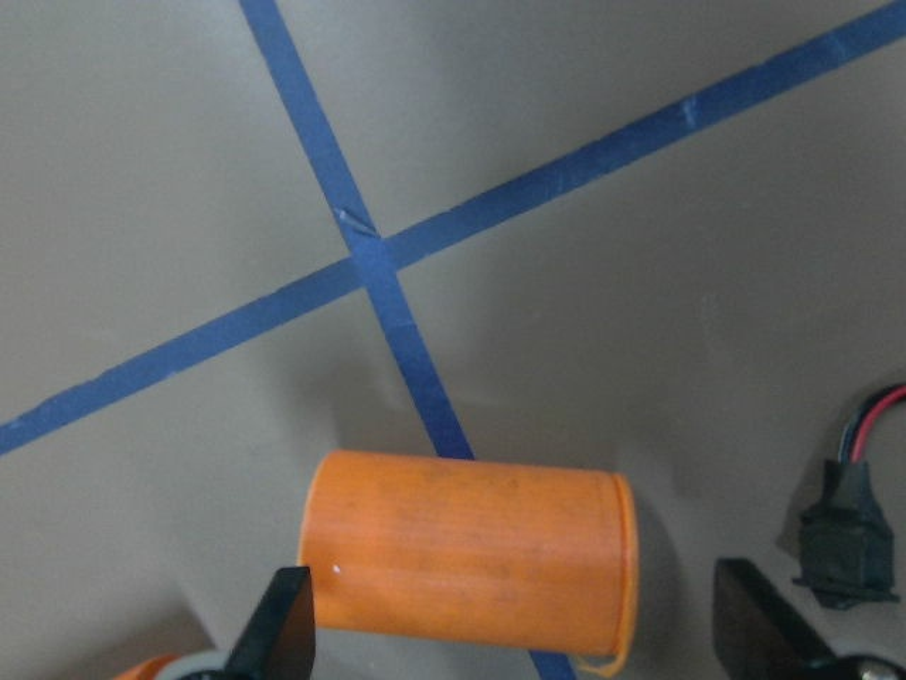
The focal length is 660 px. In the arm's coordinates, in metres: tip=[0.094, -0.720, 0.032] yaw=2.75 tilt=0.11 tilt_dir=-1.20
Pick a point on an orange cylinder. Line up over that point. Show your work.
Orange cylinder: pixel (514, 556)
Going straight down, the gripper lands at: (507, 578)
Error right in the image ≈ 0.002 m
Error up in the image ≈ 0.006 m
Image right, in the arm's axes = (cos(yaw), sin(yaw)) = (cos(2.75), sin(2.75)) = (-0.924, 0.382)
Image up, in the arm's axes = (-sin(yaw), cos(yaw)) = (-0.382, -0.924)
Move = error right × image right + error up × image up = 0.002 × (-0.924, 0.382) + 0.006 × (-0.382, -0.924) = (-0.004, -0.005) m
Target = tip + move = (0.094, -0.720) + (-0.004, -0.005) = (0.090, -0.725) m
Distance to move = √((-0.004)² + (-0.005)²) = 0.006 m
Already lined up (within 0.02 m)? 0.006 < 0.02, so yes
